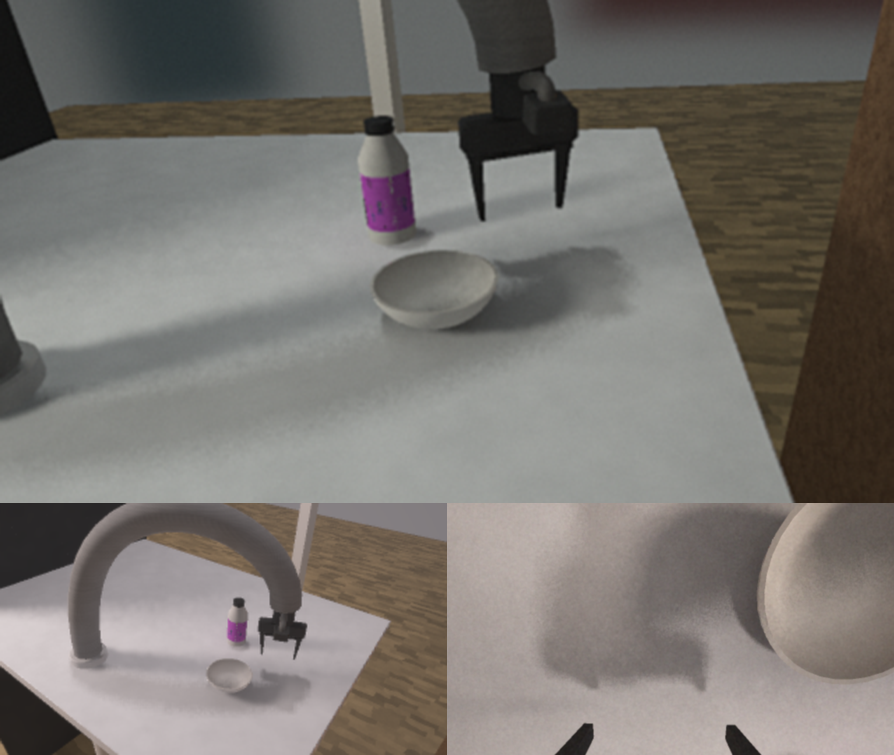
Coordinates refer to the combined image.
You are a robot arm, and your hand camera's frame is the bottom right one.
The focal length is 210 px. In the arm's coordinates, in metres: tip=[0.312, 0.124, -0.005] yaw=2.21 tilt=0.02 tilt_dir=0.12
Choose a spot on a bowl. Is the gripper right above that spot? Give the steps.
Bowl: pixel (851, 588)
Spot straight below the gripper: (660, 696)
Offset right in the image ≈ 0.121 m
Offset up in the image ≈ 0.077 m
Image right, in the arm's axes = (cos(yaw), sin(yaw)) = (cos(2.21), sin(2.21)) = (-0.597, 0.803)
Image up, in the arm's axes = (-sin(yaw), cos(yaw)) = (-0.803, -0.597)
Move = offset right × image right + offset up × image up = 0.121 × (-0.597, 0.803) + 0.077 × (-0.803, -0.597) = (-0.134, 0.051) m
New position = tip + move = (0.312, 0.124) + (-0.134, 0.051) = (0.178, 0.175) m
Length of the move = √((-0.134)² + 0.051²) = 0.143 m
Lined up (within 0.02 m)? 0.143 ≥ 0.02, so no
